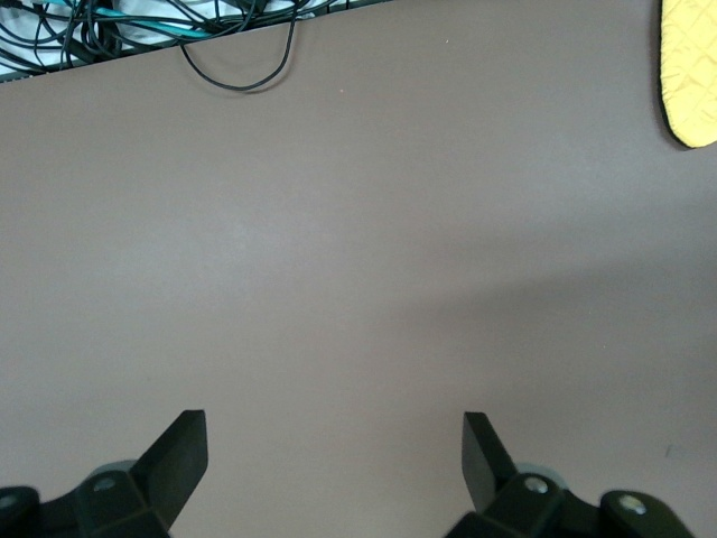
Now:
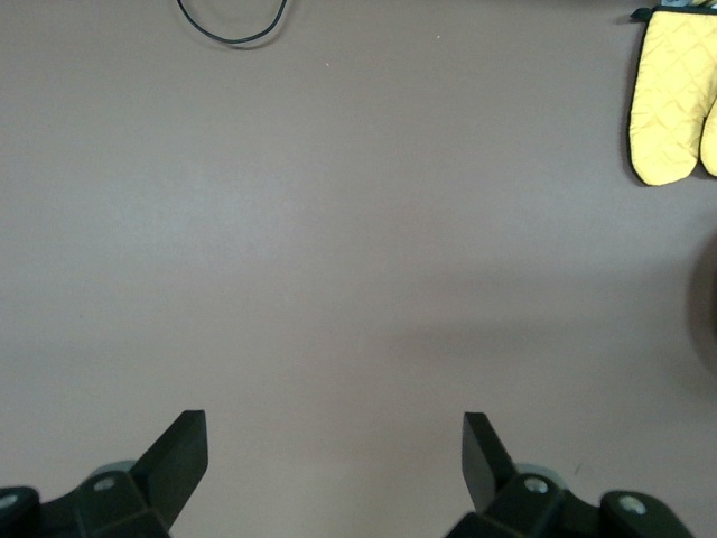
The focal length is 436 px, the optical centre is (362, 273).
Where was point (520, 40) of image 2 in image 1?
[531, 28]
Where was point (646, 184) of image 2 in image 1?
[690, 147]
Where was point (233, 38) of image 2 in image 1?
[247, 84]
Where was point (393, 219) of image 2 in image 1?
[434, 231]
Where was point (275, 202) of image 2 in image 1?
[314, 235]
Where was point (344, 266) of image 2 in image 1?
[393, 286]
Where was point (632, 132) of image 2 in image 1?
[665, 97]
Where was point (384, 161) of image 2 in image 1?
[415, 176]
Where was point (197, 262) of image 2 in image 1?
[250, 308]
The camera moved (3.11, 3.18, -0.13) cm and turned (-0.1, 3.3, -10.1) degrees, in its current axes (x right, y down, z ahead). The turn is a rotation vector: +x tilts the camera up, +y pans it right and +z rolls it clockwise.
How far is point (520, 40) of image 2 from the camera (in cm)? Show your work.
Same point in image 1: (531, 28)
Lens distortion: small
Without the rotation = (531, 28) rotated by (0.1, -3.3, 10.1) degrees = (542, 63)
Parallax in y = 63 − 40 = 23 px
Pixels from centre = 63 − 273 = -210 px
Depth = (focal length × move down − pixels from centre × move ahead) / parallax = (436 × 3.18 − (-210) × (-0.13)) / 23 = (1386.48 − 27.3) / 23 = 1359.18 / 23 = 59.1 cm
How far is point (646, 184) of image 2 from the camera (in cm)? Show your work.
Same point in image 1: (690, 147)
Lens distortion: small
Without the rotation = (690, 147) rotated by (0.1, -3.3, 10.1) degrees = (669, 206)
Parallax in x = 669 − 646 = 23 px
Pixels from centre = 669 − 362 = 307 px
Depth = (focal length × move right − pixels from centre × move ahead) / parallax = (436 × 3.11 − 307 × (-0.13)) / 23 = (1355.96 − (-39.91)) / 23 = 1395.87 / 23 = 60.7 cm
